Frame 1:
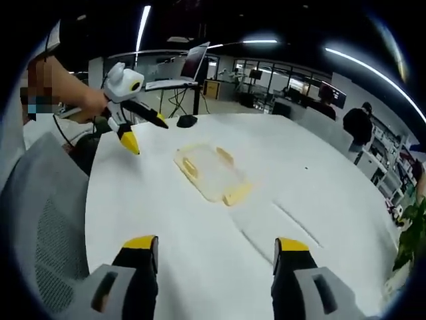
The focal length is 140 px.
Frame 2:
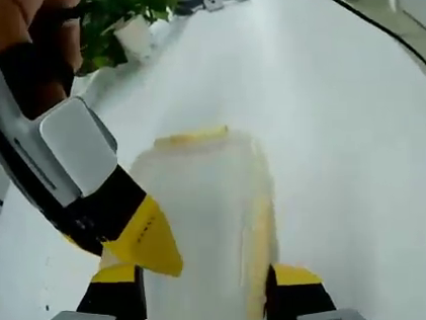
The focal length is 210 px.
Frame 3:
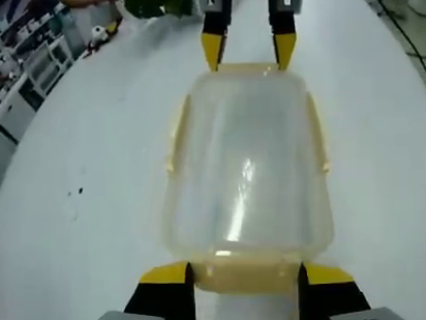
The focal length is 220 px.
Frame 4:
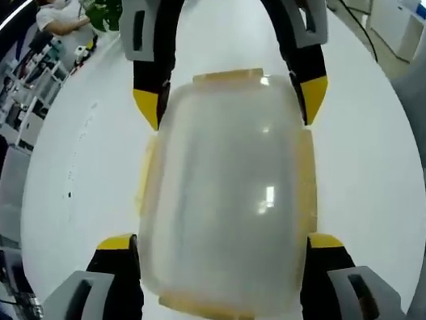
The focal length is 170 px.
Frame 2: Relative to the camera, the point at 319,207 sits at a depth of 16cm.
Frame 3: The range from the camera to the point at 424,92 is 23cm.
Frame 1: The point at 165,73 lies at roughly 443cm from the camera.
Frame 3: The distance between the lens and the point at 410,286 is 13cm.
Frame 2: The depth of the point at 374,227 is 13cm.
